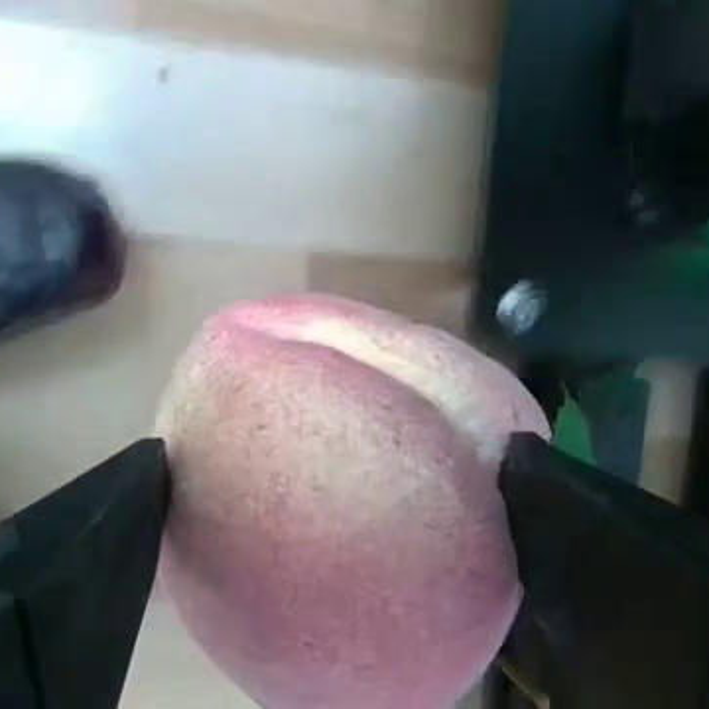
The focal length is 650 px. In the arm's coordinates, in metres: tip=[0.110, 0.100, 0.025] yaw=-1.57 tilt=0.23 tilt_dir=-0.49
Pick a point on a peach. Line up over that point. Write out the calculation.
Peach: at (347, 491)
Going straight down, the gripper lands at: (329, 466)
Gap right in the image ≈ 0.000 m
Gap up in the image ≈ 0.001 m
Image right, in the arm's axes = (cos(yaw), sin(yaw)) = (cos(-1.57), sin(-1.57)) = (0.001, -1.000)
Image up, in the arm's axes = (-sin(yaw), cos(yaw)) = (1.000, 0.001)
Move = gap right · image right + gap up · image up = 0.000 · (0.001, -1.000) + 0.001 · (1.000, 0.001) = (0.001, 0.000) m
Goal = tip + move = (0.110, 0.100) + (0.001, 0.000) = (0.111, 0.100) m
Length of the move = √(0.001² + 0.000²) = 0.001 m
Lined up already (within 0.02 m)? 0.001 < 0.02, so yes
